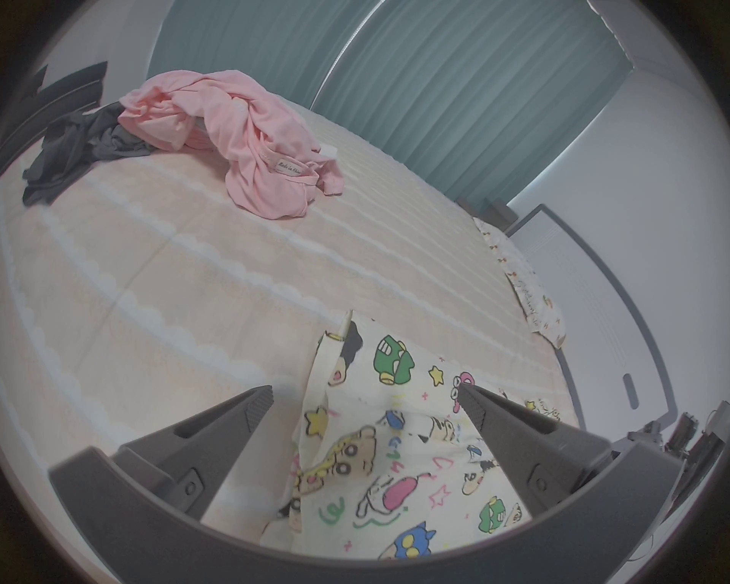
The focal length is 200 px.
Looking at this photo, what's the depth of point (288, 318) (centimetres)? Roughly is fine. 16cm.
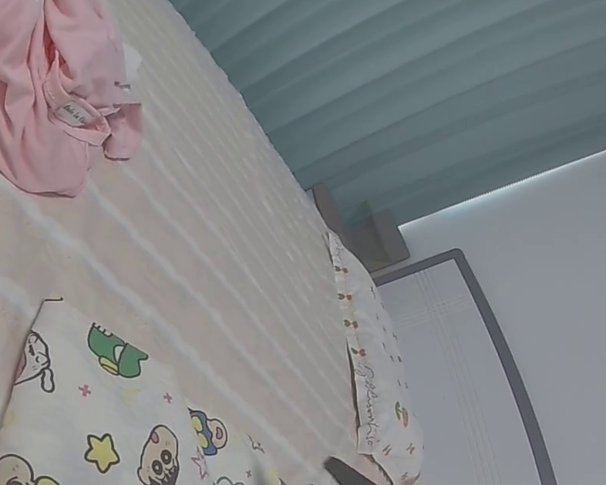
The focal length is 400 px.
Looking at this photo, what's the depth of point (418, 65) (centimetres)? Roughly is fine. 156cm.
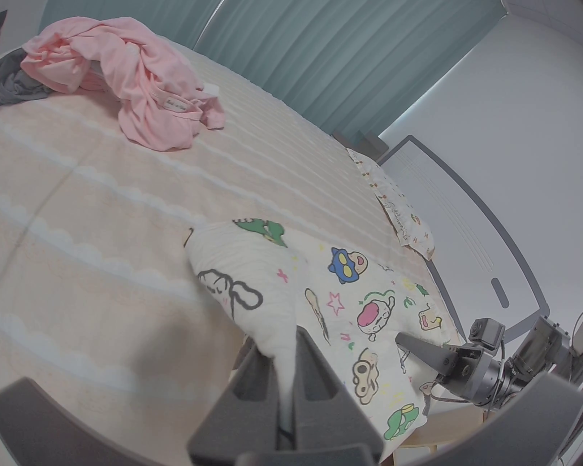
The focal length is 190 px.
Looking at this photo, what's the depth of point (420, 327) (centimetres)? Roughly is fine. 16cm.
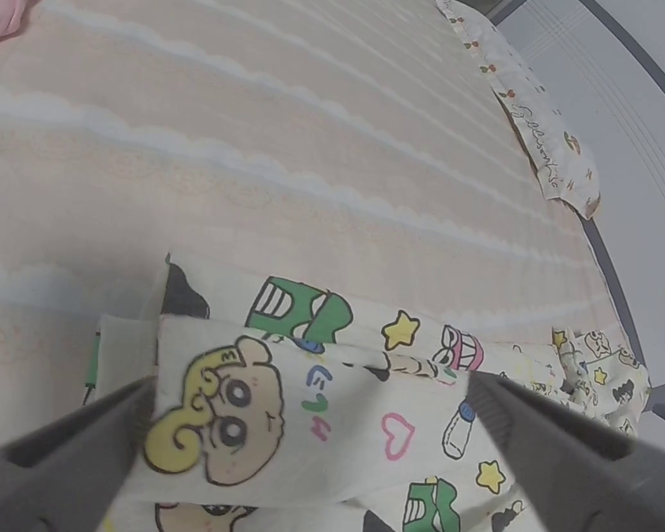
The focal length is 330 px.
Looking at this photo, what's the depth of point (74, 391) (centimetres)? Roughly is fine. 9cm.
